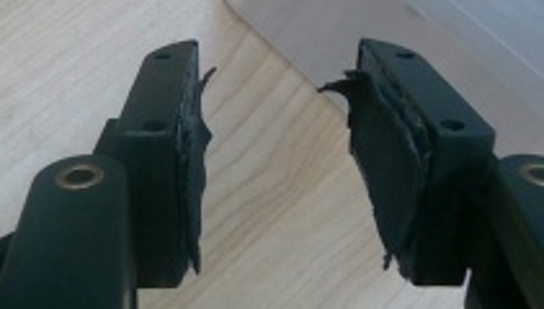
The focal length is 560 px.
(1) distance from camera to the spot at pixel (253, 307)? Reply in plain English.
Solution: The spot at pixel (253, 307) sits 21.0 centimetres from the camera.
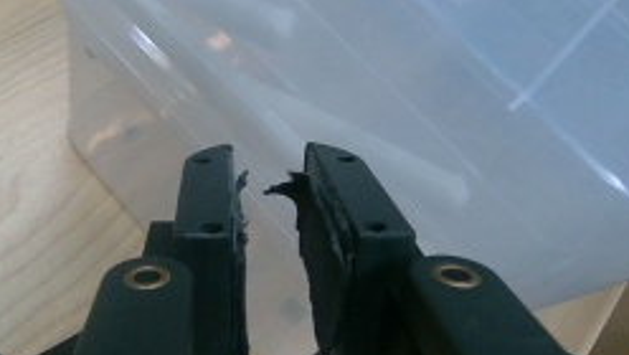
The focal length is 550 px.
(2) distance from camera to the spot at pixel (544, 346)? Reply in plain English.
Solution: The spot at pixel (544, 346) sits 6.6 centimetres from the camera.
